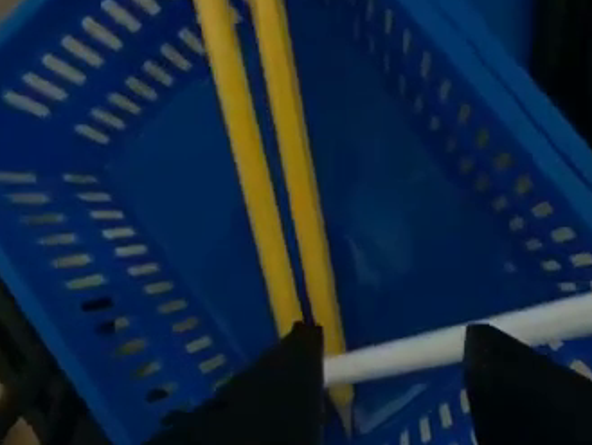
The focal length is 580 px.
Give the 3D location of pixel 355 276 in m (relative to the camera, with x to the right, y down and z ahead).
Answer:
(0.018, 0.017, 0.177)

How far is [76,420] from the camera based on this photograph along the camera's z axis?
0.179m

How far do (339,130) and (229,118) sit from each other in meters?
0.046

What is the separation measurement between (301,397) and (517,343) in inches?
1.45

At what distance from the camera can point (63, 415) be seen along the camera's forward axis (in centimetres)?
17.7

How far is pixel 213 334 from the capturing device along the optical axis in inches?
7.24

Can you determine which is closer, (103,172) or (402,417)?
(402,417)

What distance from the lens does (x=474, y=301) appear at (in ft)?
0.548

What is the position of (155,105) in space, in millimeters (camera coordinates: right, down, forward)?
(-44, -37, 193)

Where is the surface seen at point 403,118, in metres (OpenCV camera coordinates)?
(0.033, -0.031, 0.173)

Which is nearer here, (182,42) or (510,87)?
(510,87)

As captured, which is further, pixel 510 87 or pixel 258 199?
pixel 258 199

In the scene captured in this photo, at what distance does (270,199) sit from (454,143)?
0.050 metres

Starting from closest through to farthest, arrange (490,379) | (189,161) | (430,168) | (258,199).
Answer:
(490,379) → (258,199) → (430,168) → (189,161)

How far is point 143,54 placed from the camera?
0.175m

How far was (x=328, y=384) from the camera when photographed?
0.147 metres

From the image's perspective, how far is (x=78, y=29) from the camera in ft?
0.513

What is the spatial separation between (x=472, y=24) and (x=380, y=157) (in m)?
0.065

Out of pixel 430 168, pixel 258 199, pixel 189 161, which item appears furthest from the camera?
pixel 189 161

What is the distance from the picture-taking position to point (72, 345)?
14.0 cm

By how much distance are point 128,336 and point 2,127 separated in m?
0.065

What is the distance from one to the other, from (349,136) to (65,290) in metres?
0.090

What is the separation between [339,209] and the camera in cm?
17.9
